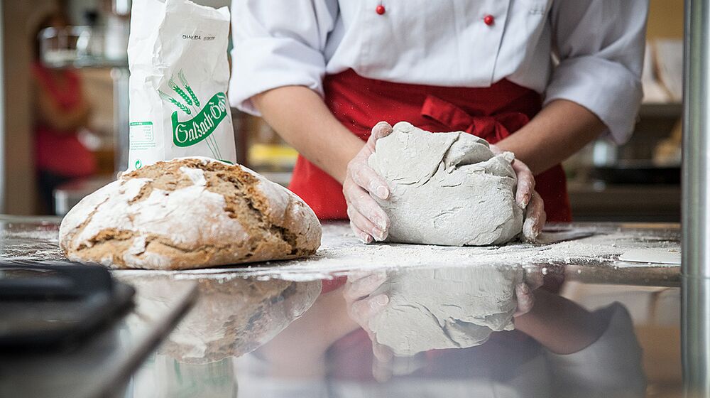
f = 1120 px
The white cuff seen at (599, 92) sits 1.64 metres from the camera.
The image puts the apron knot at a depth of 1.56 metres.
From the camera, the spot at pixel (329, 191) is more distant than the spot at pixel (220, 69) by 0.22 metres.
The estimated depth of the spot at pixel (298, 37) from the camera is 1.63 metres.
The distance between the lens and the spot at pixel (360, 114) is 1.58 metres.
